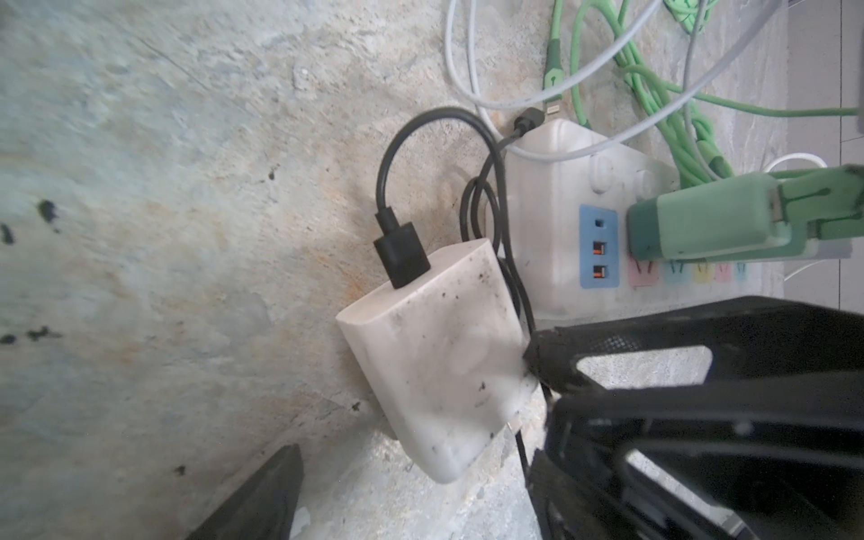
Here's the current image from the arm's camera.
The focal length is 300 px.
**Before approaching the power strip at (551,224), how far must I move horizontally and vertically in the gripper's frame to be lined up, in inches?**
right: 2.2 / up: 2.1

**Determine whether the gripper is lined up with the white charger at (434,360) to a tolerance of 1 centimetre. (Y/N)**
N

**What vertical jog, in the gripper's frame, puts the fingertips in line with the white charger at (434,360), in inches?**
up: 1.1

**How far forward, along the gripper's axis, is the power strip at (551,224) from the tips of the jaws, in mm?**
58

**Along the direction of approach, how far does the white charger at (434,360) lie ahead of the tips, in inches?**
0.4

